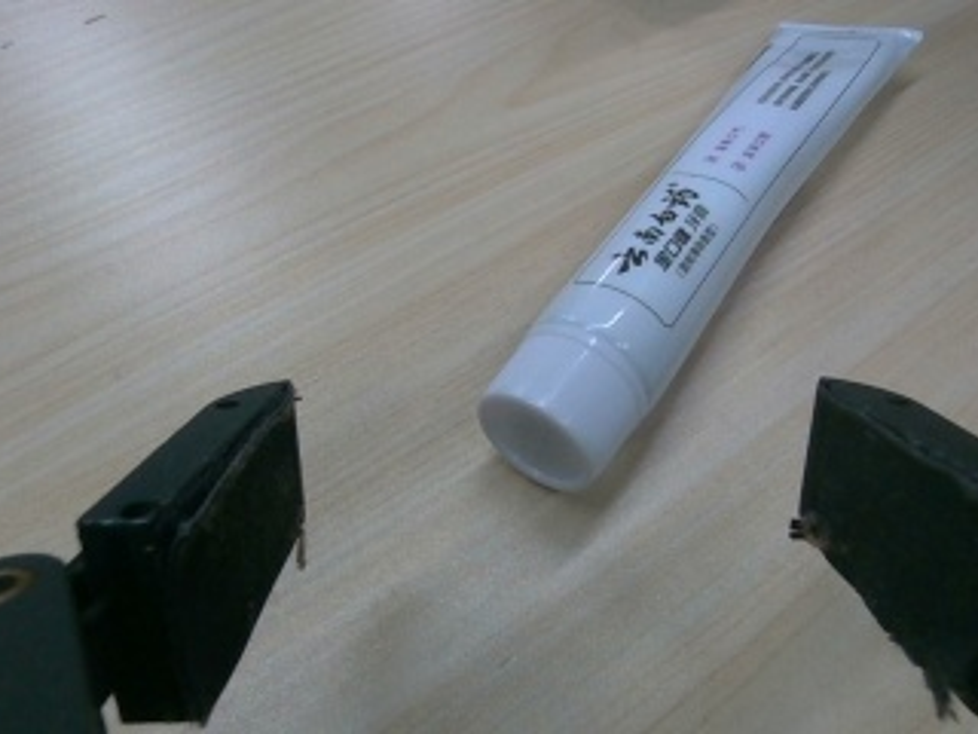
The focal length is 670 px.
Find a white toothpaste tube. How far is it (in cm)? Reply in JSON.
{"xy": [585, 377], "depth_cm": 12.2}
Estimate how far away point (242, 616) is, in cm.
7.9
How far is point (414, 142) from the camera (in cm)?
20.9
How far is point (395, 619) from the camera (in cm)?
12.4
